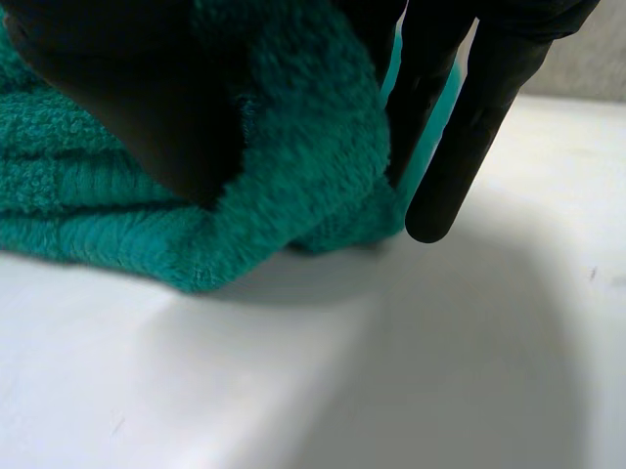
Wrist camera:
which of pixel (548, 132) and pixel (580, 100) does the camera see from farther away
pixel (580, 100)

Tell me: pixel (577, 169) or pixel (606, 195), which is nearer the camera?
pixel (606, 195)

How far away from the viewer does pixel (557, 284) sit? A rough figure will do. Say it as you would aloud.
twelve centimetres

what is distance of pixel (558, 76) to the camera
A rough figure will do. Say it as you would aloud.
fifty-three centimetres

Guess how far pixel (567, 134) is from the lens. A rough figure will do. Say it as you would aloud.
thirty centimetres

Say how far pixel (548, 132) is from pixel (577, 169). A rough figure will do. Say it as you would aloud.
ten centimetres

